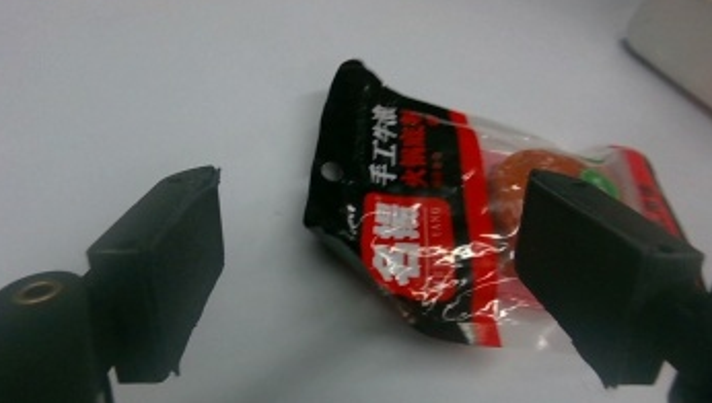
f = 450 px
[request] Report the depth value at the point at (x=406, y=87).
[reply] around 22.8 cm
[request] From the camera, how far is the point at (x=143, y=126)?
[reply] around 17.7 cm
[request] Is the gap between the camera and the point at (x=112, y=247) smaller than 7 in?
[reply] yes
